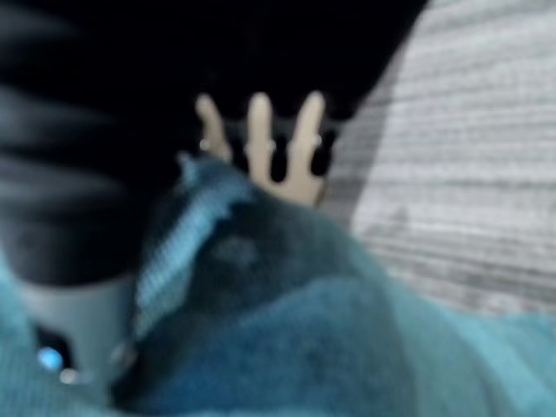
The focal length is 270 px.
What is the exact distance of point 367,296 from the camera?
81 millimetres

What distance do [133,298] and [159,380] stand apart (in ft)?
0.069

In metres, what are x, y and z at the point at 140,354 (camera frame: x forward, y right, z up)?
(0.067, -0.030, -0.032)

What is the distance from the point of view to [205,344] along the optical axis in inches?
2.61

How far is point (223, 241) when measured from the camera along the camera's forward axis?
0.251 feet

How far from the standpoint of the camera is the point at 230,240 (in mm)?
77

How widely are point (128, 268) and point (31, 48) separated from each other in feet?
0.125

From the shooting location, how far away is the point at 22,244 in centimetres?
4.6

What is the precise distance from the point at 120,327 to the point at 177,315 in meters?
0.016

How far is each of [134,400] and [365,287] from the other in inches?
2.63

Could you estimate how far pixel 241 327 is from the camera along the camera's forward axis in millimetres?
69

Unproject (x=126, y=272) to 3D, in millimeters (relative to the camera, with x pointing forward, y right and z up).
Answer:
(55, -28, -10)

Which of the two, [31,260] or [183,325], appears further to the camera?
[183,325]

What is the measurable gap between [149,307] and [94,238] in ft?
0.095

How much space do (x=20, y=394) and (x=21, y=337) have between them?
0.043 feet

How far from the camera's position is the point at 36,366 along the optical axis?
5.6cm

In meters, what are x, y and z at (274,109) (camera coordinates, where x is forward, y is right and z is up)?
(0.086, 0.003, 0.035)

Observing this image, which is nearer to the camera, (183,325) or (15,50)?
(15,50)

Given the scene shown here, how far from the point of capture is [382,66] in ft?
0.234

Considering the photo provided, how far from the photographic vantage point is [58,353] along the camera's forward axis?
54 millimetres
